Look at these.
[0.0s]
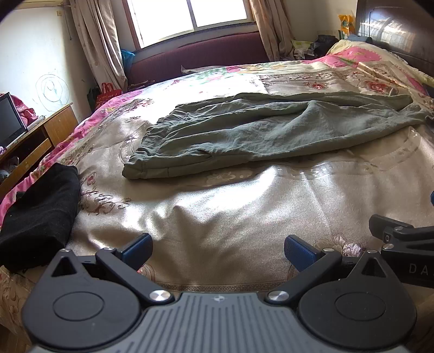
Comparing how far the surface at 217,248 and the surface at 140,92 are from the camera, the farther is the surface at 140,92.
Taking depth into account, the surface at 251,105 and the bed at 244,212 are 369 millimeters apart.
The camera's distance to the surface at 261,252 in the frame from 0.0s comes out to 158 millimeters.
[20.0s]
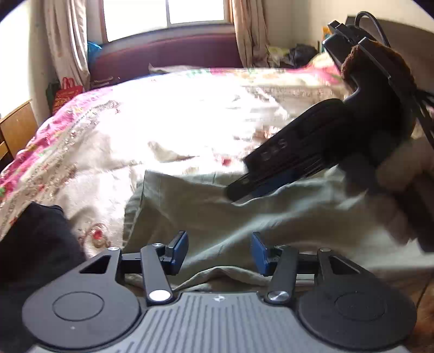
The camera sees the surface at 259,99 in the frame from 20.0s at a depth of 593 millimeters.
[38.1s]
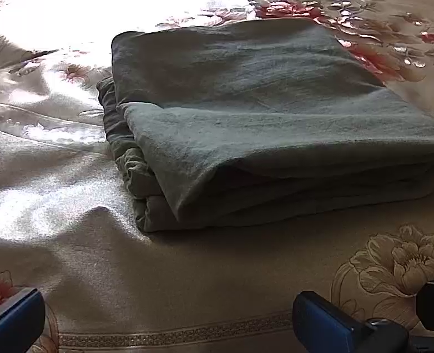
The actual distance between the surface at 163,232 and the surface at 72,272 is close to 51 millimeters.
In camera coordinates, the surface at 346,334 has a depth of 102 millimeters.
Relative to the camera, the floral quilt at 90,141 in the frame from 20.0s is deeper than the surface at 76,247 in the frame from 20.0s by 187 millimeters.
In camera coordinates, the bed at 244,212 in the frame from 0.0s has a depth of 190 millimeters.
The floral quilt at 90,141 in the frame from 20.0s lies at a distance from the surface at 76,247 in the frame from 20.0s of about 284 millimeters.
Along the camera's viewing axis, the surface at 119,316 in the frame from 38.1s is 180 millimeters out.
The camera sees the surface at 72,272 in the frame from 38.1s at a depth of 194 millimeters.
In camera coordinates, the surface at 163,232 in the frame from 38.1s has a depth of 205 millimeters.
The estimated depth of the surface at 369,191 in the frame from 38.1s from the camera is 206 millimeters.
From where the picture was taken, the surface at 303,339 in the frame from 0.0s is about 39 millimeters away.
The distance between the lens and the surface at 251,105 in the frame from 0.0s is 471 millimeters.
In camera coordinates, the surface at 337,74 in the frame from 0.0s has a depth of 643 millimeters.
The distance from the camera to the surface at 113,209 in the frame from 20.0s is 246 millimeters.
